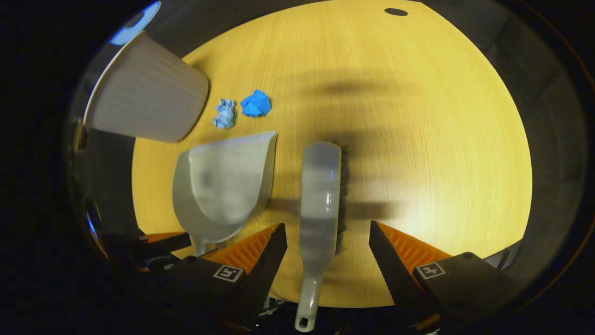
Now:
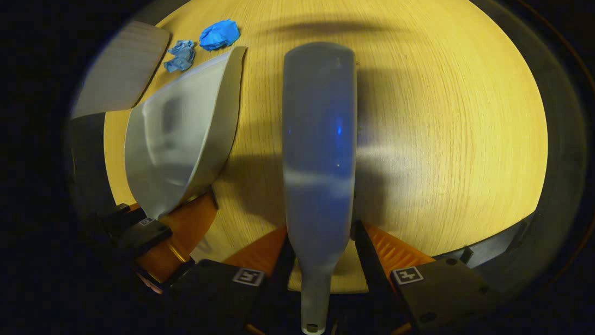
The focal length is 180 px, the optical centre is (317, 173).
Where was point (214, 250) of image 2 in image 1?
hidden
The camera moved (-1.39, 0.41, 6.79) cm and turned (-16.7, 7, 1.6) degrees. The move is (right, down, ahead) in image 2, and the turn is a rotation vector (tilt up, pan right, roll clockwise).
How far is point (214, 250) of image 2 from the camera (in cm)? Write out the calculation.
In image 1: hidden, so can't triangulate
Depth by eye ≈ 21.9 cm
